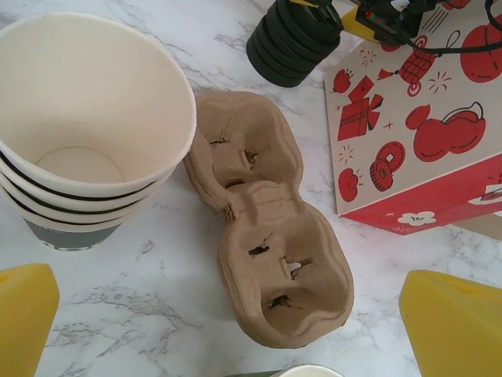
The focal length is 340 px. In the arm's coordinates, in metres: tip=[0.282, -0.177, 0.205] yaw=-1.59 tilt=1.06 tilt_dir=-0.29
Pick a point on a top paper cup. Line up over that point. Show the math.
Top paper cup: pixel (83, 102)
Where the gripper would land: (114, 326)
Gap right in the picture ~ -0.052 m
Gap up in the picture ~ 0.104 m
Picture right, in the arm's axes = (cos(yaw), sin(yaw)) = (cos(-1.59), sin(-1.59)) = (-0.019, -1.000)
Picture up, in the arm's axes = (-sin(yaw), cos(yaw)) = (1.000, -0.019)
Move = gap right * picture right + gap up * picture up = -0.052 * (-0.019, -1.000) + 0.104 * (1.000, -0.019) = (0.105, 0.050) m
Goal = tip + move = (0.282, -0.177) + (0.105, 0.050) = (0.387, -0.127) m
Length of the move = sqrt(0.105**2 + 0.050**2) = 0.116 m
Lined up before moving (within 0.02 m)? 0.116 >= 0.02, so no
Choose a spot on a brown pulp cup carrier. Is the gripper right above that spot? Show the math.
Brown pulp cup carrier: pixel (286, 276)
Where the gripper would land: (114, 326)
Gap right in the picture ~ 0.136 m
Gap up in the picture ~ 0.046 m
Picture right, in the arm's axes = (cos(yaw), sin(yaw)) = (cos(-1.59), sin(-1.59)) = (-0.019, -1.000)
Picture up, in the arm's axes = (-sin(yaw), cos(yaw)) = (1.000, -0.019)
Move = gap right * picture right + gap up * picture up = 0.136 * (-0.019, -1.000) + 0.046 * (1.000, -0.019) = (0.043, -0.137) m
Goal = tip + move = (0.282, -0.177) + (0.043, -0.137) = (0.325, -0.314) m
Length of the move = sqrt(0.043**2 + (-0.137)**2) = 0.144 m
Lined up (within 0.02 m)? 0.144 >= 0.02, so no
